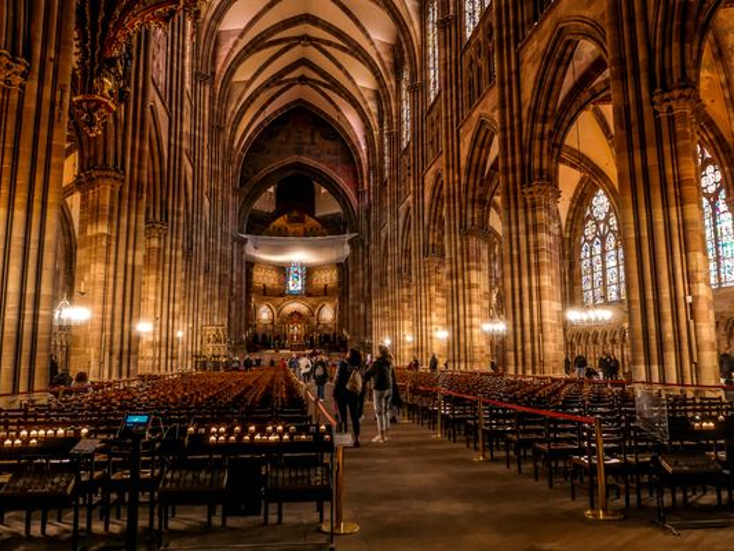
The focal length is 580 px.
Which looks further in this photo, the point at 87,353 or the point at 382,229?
the point at 382,229

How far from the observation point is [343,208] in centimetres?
5294

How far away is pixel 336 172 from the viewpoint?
51839 millimetres

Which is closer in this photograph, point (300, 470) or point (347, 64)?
point (300, 470)

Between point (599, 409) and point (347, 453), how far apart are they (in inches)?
142

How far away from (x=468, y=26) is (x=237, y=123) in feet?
78.2

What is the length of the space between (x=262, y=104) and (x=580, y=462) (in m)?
44.6

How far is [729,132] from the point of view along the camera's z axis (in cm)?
2124

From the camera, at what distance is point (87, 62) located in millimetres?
11757

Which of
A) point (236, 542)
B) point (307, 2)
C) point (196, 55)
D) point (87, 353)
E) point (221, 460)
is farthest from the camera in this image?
point (307, 2)

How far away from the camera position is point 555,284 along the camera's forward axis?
18.5 m

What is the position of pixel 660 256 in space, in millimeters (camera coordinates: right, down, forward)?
(5894, -374, 11843)

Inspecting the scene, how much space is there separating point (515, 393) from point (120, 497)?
6814 mm

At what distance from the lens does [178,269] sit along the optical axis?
23.2m

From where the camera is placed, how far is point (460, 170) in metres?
25.0

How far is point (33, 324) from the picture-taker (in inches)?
392

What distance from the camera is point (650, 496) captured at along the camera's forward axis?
19.6 ft

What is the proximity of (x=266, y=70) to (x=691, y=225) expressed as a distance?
36.8 meters

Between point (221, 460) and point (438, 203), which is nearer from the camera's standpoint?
point (221, 460)

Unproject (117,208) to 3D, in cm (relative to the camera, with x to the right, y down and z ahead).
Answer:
(-687, -184, 1600)

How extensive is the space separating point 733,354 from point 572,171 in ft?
44.4

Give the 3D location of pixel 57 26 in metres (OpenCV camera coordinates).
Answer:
(-5.86, -4.70, 10.97)

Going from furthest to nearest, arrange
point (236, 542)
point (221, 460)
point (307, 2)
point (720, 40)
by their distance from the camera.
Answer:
point (307, 2)
point (720, 40)
point (221, 460)
point (236, 542)
